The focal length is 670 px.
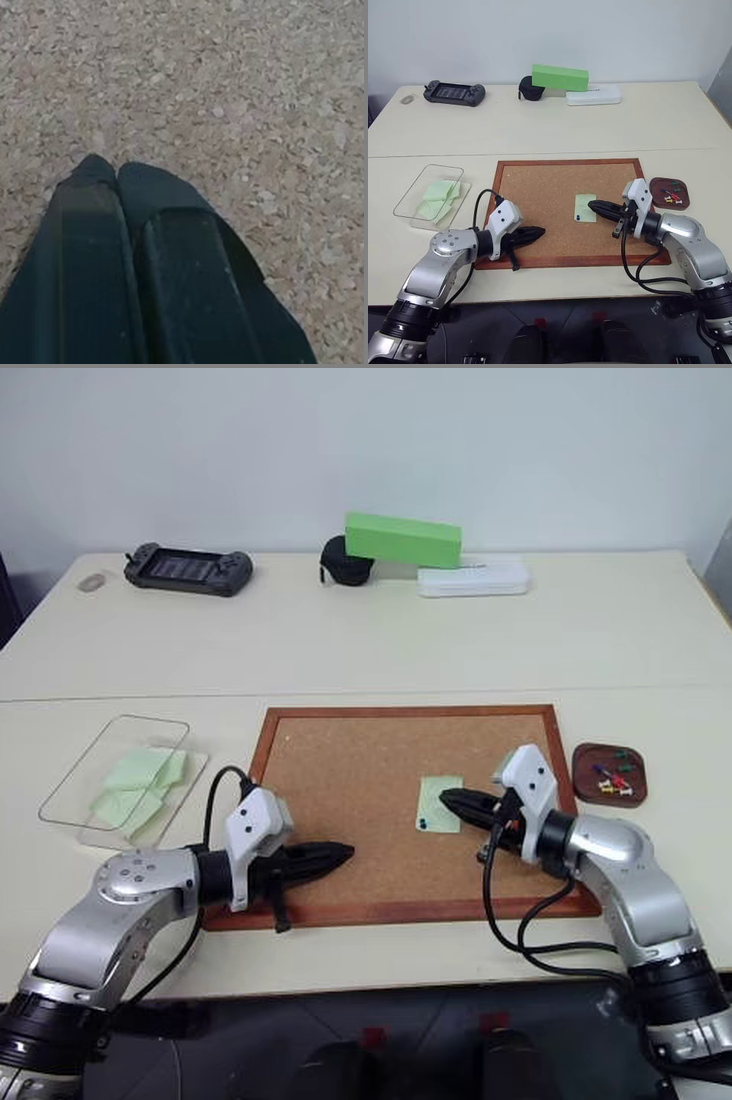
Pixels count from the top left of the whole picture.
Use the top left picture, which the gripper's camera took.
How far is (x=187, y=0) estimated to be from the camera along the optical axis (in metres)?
0.129

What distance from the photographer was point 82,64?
11.6cm

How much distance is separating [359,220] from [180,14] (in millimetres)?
49

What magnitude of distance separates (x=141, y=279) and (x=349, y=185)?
0.055m

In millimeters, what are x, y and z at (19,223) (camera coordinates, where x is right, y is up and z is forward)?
(-25, -6, 99)

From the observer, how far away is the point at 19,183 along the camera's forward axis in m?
0.102

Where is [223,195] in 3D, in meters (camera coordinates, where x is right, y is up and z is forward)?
(0.006, -0.002, 0.109)

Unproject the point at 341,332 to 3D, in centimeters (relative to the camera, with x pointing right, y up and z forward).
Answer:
(2.2, -2.2, 10.2)

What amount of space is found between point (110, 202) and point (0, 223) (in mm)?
23

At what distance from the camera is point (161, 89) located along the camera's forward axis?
0.117 meters

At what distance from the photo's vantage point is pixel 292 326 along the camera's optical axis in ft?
0.233

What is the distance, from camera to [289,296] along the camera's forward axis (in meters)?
0.103

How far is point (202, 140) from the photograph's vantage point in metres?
0.114

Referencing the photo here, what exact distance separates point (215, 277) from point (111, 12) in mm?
69

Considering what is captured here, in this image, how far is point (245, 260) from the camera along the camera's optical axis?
8.0 centimetres

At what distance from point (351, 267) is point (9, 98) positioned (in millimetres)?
61

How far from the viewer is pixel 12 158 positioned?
10.4 cm

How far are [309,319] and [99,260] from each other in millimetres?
43
